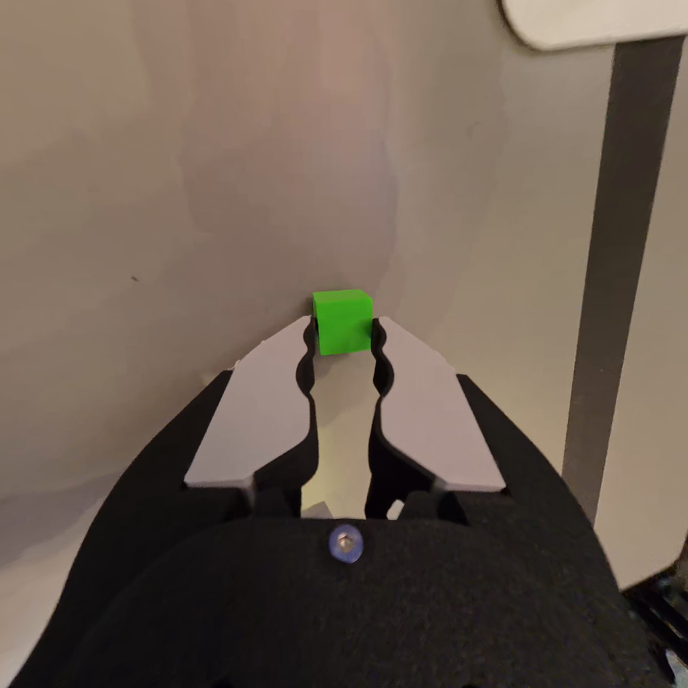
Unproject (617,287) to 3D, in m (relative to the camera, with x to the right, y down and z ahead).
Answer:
(0.193, -0.040, 0.204)

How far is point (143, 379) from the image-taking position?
0.150m

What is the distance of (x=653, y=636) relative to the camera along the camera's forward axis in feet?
7.100

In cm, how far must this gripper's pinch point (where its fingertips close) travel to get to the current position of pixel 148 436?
12.6

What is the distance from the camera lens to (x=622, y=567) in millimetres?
329

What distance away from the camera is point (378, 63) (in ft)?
0.431

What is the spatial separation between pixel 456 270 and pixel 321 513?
0.186 metres

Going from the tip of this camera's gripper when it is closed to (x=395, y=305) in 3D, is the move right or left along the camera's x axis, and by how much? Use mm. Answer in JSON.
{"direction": "right", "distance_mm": 30}

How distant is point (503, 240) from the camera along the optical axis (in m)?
0.173

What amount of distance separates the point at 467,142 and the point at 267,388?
0.162m

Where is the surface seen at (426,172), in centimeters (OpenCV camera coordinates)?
(4.3, -9.0, 15.1)

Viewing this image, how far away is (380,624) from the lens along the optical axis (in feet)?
0.134

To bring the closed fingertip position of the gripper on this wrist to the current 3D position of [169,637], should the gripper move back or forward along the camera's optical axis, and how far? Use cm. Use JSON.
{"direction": "back", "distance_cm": 10.4}

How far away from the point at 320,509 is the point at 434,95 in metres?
0.253

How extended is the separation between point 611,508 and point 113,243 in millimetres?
454

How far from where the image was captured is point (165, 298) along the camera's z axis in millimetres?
141

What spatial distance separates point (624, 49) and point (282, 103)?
7.34 inches

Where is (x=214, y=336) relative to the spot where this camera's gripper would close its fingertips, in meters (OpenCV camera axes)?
(-0.069, 0.007, 0.009)

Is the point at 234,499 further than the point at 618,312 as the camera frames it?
No

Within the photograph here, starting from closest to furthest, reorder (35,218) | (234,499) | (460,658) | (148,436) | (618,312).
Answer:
(460,658)
(234,499)
(35,218)
(148,436)
(618,312)

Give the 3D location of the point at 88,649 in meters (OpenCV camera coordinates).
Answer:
(-0.034, 0.041, 0.038)

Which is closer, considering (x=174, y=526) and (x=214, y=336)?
(x=174, y=526)

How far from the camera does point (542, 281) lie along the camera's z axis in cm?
18.8

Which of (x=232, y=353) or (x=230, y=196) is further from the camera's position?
(x=232, y=353)

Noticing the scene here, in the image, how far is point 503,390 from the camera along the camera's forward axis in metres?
0.210

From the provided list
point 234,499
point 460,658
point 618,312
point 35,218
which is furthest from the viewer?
point 618,312

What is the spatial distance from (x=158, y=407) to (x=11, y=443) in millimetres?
69
